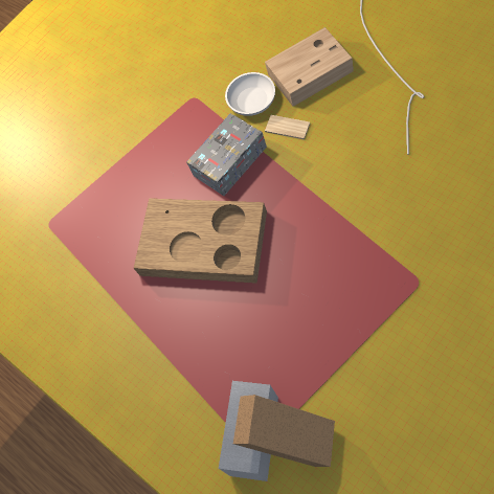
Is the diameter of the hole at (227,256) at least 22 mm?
yep
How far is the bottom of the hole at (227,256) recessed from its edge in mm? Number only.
22
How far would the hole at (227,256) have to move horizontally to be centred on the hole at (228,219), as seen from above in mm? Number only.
63
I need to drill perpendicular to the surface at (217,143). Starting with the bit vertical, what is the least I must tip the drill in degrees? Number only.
0
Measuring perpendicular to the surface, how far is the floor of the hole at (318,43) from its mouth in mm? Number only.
11
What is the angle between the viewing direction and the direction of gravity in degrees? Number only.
27
